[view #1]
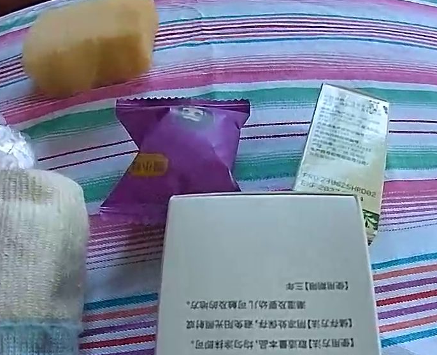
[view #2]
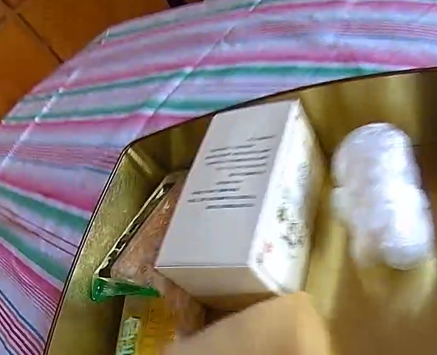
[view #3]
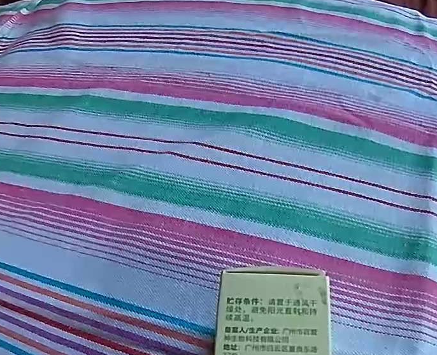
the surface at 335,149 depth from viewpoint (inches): 6.6
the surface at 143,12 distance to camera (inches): 10.7
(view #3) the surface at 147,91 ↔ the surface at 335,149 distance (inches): 4.0
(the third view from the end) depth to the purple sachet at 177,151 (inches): 5.4
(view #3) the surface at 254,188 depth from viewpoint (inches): 6.2
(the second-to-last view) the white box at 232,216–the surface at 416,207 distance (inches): 3.0
